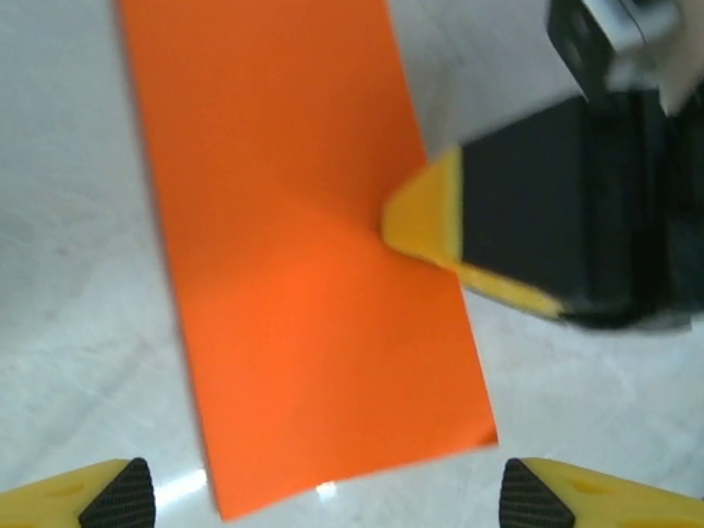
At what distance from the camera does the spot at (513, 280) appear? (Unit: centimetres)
Depth: 15.7 centimetres.
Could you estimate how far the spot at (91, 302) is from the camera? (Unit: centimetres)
The spot at (91, 302) sits about 15.6 centimetres away.
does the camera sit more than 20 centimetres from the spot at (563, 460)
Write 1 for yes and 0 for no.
1
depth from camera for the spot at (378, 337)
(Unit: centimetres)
20.7 centimetres from the camera.
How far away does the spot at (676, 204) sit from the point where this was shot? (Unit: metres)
0.145 metres, roughly.
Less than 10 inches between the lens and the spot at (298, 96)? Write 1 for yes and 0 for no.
1
